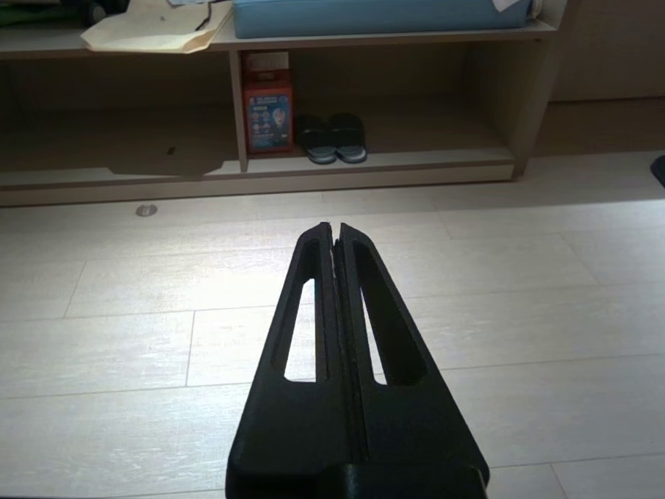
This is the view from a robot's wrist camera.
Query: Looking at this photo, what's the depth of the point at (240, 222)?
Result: 128.9 cm
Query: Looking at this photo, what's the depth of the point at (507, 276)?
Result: 116.3 cm
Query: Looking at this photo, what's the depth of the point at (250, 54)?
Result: 137.6 cm
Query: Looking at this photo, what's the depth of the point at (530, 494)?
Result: 76.9 cm
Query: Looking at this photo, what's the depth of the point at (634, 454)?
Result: 83.2 cm
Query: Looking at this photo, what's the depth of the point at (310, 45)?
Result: 115.2 cm
